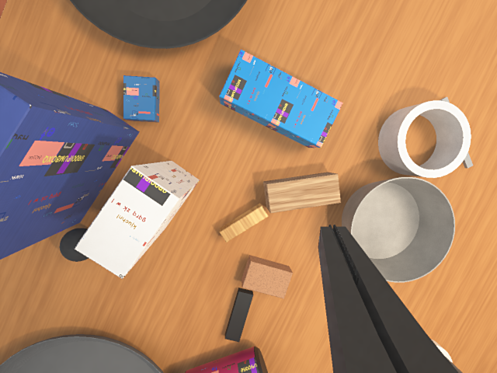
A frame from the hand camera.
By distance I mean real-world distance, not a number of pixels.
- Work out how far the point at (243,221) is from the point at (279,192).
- approximately 2.4 inches
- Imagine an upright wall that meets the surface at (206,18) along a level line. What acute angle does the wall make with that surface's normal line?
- approximately 29°
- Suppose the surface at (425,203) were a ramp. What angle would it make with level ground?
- approximately 79°
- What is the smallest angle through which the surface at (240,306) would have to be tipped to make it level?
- approximately 0°
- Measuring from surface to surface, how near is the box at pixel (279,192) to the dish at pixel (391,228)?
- approximately 0.6 inches
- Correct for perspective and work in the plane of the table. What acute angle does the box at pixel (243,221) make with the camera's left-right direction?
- approximately 32°
